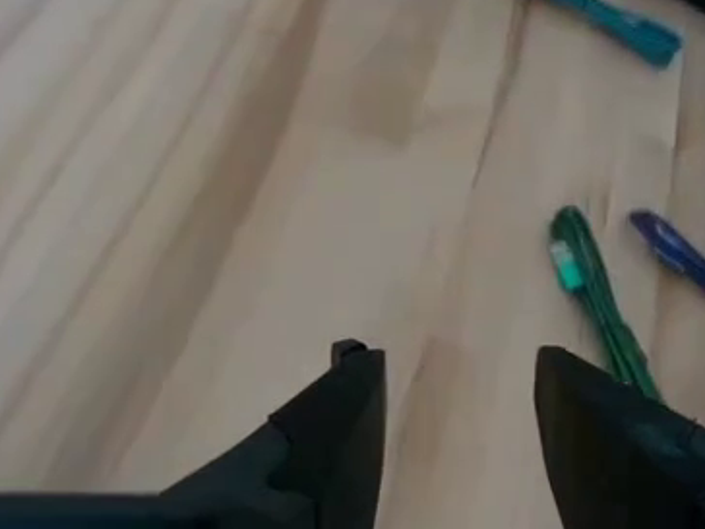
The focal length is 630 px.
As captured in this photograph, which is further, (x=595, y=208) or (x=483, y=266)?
(x=595, y=208)

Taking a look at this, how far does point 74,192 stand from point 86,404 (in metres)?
0.104

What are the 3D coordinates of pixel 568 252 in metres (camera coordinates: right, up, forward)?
(0.130, 0.007, 0.364)

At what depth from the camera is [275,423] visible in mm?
76

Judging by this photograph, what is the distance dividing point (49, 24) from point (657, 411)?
374mm

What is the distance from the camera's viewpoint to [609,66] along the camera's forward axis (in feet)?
1.498

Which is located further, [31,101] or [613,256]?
[613,256]

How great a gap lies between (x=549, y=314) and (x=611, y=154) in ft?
0.461

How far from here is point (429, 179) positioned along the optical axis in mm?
375

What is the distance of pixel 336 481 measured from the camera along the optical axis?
0.064 metres

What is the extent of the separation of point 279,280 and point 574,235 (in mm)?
178

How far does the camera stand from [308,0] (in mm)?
408

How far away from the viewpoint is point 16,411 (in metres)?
0.275

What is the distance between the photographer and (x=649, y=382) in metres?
0.344

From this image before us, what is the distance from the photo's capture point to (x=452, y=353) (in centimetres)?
33.3

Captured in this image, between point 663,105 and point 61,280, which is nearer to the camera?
point 61,280

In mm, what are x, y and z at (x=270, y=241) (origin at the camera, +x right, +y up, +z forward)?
(-42, 12, 334)

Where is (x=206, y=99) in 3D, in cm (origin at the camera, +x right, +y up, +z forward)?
(-8.0, 9.1, 35.9)

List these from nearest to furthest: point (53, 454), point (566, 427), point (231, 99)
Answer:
point (566, 427), point (53, 454), point (231, 99)

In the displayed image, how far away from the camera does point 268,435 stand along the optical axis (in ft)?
0.240

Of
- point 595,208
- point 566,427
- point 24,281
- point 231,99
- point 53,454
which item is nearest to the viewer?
point 566,427

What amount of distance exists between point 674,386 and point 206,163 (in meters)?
0.299

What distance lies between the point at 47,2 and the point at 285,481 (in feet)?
1.234
